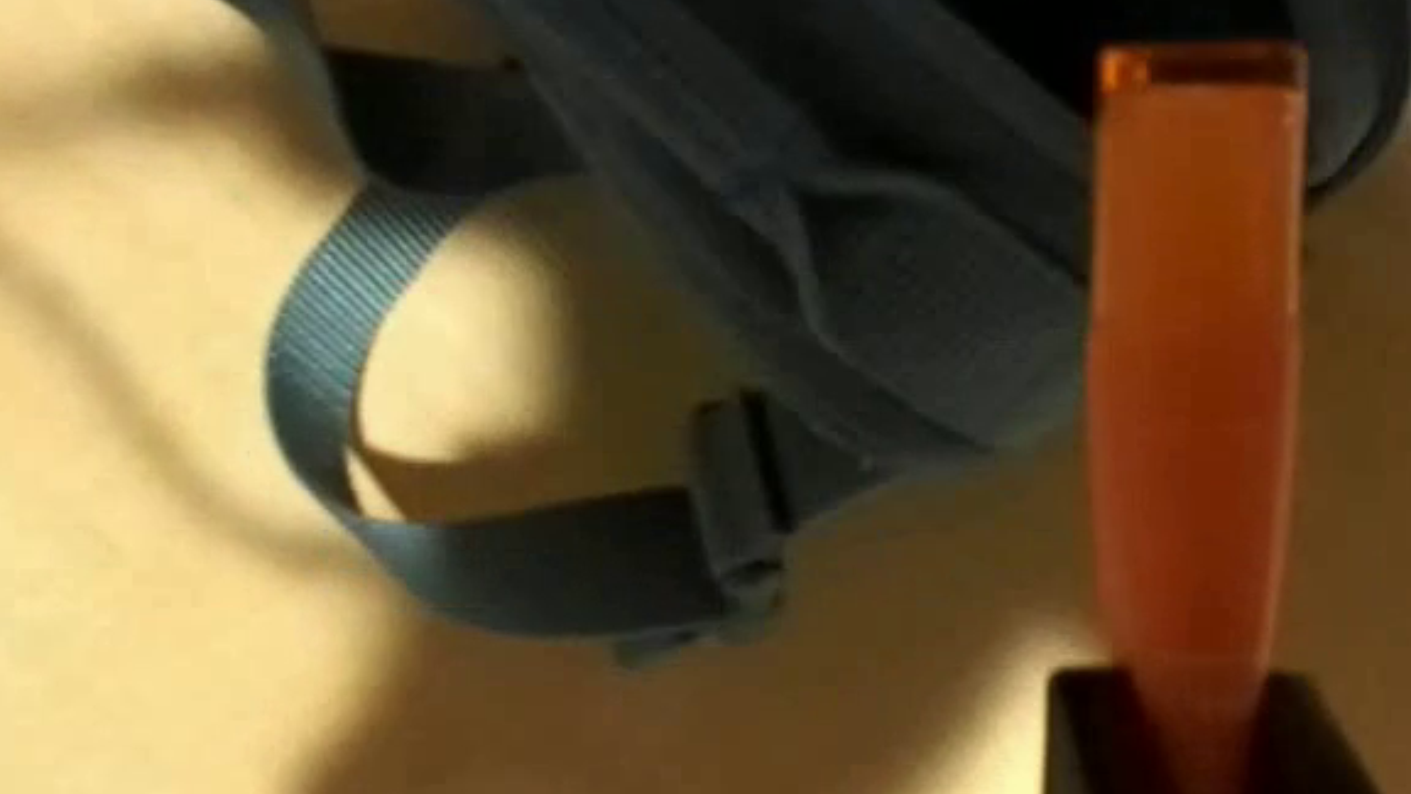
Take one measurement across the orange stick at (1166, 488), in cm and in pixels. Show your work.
Actual size ≈ 1.6 cm
Edges: (1094, 486), (1290, 492)
Size in the image = √((1290 - 1094)² + (492 - 486)²) = 196 px
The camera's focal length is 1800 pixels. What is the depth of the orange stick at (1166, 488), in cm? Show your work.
Depth = focal length · actual size / size in the image = 1800 · 1.6 / 196 = 14.7 cm
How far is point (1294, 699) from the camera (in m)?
0.16
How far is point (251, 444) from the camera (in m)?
0.38
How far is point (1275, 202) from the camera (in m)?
0.14
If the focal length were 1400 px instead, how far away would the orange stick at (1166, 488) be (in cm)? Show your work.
Depth = focal length · actual size / size in the image = 1400 · 1.6 / 196 = 11.4 cm
